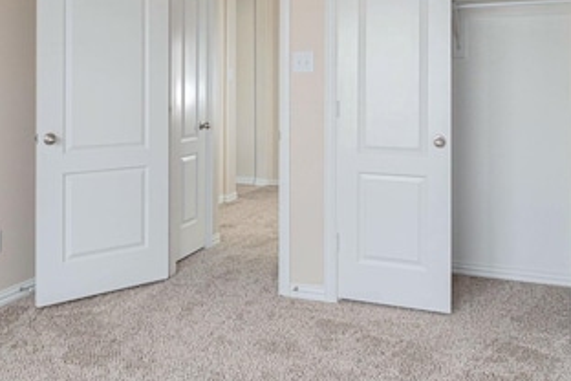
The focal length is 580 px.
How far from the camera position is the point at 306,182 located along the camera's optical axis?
3211mm

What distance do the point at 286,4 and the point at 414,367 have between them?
1880 mm

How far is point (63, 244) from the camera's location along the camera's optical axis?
3.12 m

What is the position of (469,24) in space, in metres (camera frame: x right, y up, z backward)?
(1.11, 1.01, -3.48)

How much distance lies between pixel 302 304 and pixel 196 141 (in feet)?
4.88

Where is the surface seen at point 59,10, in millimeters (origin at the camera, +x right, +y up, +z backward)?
(-1192, 947, -2904)

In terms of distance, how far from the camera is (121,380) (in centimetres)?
236

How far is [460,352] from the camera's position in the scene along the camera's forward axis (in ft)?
8.69

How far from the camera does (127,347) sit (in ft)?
8.70

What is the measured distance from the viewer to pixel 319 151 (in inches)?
125

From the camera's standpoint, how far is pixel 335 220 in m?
3.20

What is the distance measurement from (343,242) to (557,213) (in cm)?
133

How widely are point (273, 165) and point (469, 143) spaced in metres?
3.76

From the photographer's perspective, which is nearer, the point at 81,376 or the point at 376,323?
the point at 81,376

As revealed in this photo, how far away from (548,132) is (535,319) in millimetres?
1112

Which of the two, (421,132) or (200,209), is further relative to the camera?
(200,209)

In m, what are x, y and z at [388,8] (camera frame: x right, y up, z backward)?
(0.53, 0.94, -2.92)

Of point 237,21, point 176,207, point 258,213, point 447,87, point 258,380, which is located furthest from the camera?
point 237,21

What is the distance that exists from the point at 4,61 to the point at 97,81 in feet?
1.67

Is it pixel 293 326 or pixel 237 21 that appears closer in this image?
pixel 293 326

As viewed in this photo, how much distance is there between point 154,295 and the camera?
10.8 feet

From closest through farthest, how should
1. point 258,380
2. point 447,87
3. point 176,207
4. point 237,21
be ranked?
point 258,380, point 447,87, point 176,207, point 237,21

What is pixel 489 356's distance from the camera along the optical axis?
262 centimetres
